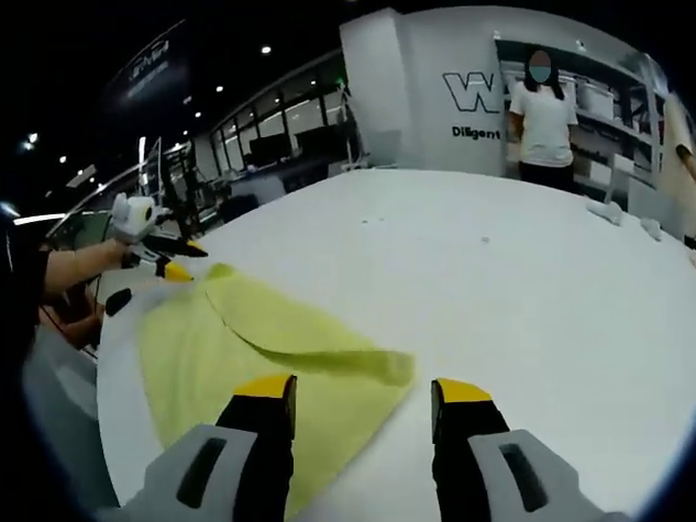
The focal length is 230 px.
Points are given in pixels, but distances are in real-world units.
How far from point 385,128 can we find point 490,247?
2.266 meters

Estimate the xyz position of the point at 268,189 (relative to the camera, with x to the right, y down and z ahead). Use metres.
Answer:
(-0.804, -0.727, 2.184)

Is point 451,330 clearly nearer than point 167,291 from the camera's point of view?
Yes

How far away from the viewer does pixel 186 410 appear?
0.467 feet

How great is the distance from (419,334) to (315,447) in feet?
0.427

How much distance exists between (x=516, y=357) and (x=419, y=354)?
8.7 cm

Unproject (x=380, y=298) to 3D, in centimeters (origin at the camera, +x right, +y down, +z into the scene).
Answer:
(3.6, 4.0, 24.7)

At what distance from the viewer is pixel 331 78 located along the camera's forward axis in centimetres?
281.3

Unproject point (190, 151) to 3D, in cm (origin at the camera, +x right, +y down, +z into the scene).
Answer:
(-200.7, -141.7, 221.2)

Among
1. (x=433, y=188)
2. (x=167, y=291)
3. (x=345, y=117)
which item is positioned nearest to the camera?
(x=167, y=291)

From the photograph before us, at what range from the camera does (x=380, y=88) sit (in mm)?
1904

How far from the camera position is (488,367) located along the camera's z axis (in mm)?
146

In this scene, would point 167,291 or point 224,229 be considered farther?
point 224,229

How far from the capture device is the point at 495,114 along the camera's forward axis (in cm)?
162.1

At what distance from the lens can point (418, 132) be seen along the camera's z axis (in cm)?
214.9

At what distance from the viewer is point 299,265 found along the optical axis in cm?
34.2

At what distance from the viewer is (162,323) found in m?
0.262

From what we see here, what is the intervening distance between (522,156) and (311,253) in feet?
4.953

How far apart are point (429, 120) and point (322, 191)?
81.24 inches

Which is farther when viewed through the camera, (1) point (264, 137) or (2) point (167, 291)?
(1) point (264, 137)

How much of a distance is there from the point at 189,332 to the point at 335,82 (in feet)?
12.651

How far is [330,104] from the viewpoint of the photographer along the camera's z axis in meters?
3.085

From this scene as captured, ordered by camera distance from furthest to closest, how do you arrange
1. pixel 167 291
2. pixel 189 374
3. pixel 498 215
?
pixel 498 215 > pixel 167 291 > pixel 189 374
